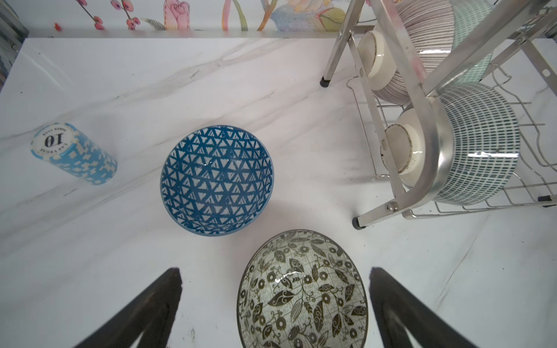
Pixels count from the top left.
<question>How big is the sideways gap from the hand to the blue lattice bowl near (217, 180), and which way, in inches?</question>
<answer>left by 2.9 inches</answer>
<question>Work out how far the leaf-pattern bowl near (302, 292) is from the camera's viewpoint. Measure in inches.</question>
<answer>8.6 inches</answer>
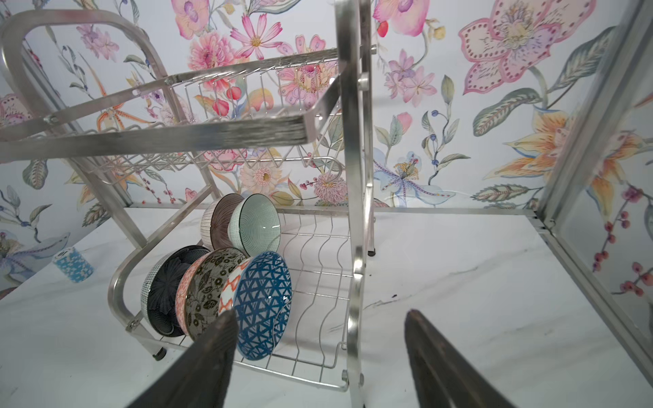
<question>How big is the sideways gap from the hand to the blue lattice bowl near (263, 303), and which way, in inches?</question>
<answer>left by 2.7 inches</answer>
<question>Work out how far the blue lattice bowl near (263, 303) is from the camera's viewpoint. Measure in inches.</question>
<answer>11.8 inches</answer>
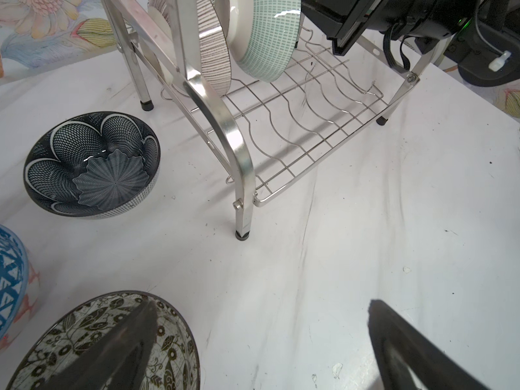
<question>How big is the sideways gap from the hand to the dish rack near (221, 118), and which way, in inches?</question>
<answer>left by 1.0 inches</answer>
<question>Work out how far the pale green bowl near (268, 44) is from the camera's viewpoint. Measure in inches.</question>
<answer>8.5 inches</answer>
